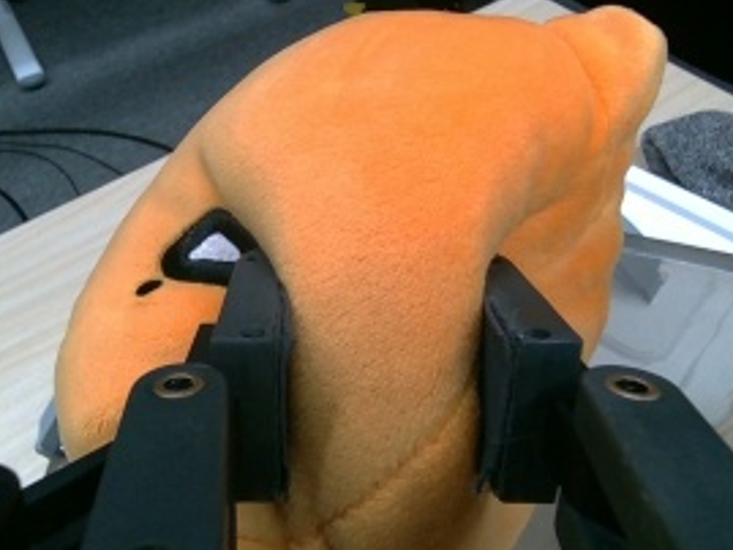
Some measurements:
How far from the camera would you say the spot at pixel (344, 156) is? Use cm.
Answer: 8.9 cm
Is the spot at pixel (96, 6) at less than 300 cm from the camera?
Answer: yes
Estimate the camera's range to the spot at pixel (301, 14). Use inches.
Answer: 67.9 in
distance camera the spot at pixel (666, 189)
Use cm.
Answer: 40.3 cm
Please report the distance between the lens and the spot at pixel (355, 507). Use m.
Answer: 0.083 m
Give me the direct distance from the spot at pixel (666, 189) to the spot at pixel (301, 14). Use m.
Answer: 1.553 m
